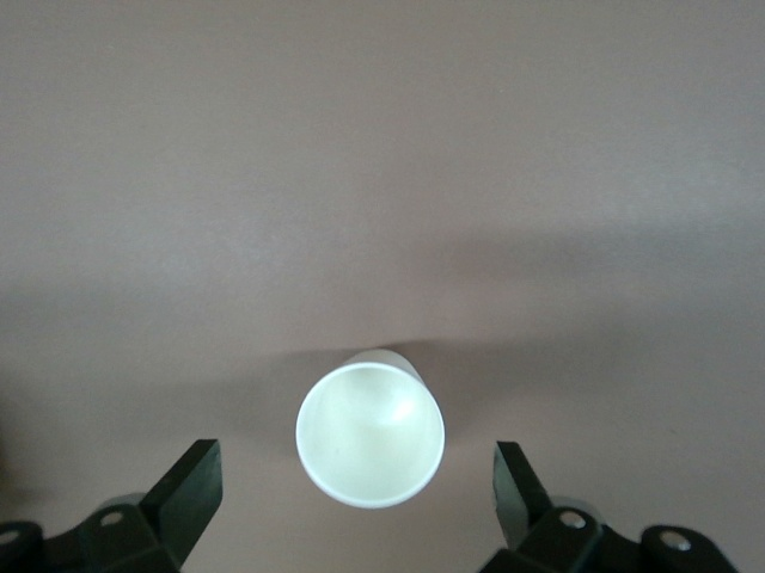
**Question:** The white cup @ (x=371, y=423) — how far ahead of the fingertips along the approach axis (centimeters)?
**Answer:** 15.3

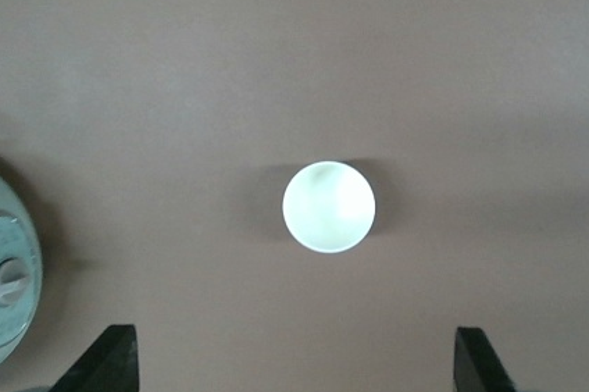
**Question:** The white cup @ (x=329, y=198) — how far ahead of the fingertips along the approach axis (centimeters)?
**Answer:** 32.2

